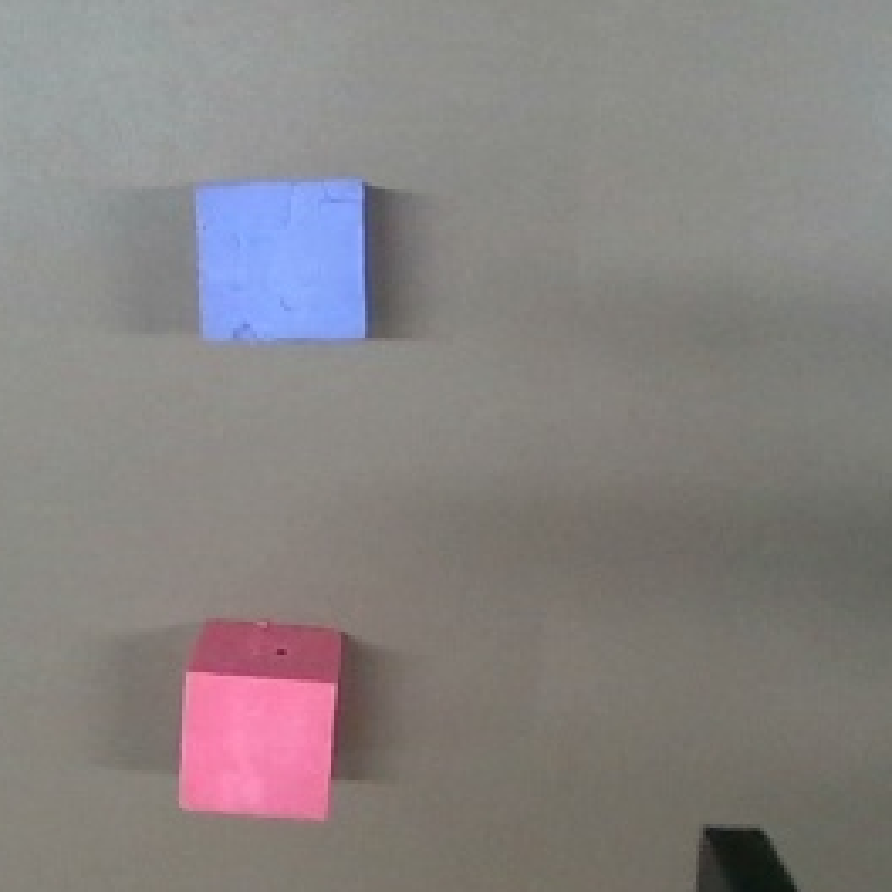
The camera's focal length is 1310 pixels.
> Width of the red-pink cube located at (x=258, y=721) greater than 4 centimeters? Reply YES or NO.
YES
> How far would I have to move to get from the red-pink cube located at (x=258, y=721) to the blue-purple cube located at (x=278, y=258) in a straight line? Give it in centimetres. A rough figure will do. Just the number.
18
> what is distance of the red-pink cube located at (x=258, y=721) to the camera
Give it in centimetres. A rough figure will do. Just the number.
52
> Depth reading at the blue-purple cube located at (x=278, y=258)? Give it in centimetres. A rough figure will do. Just the number.
49
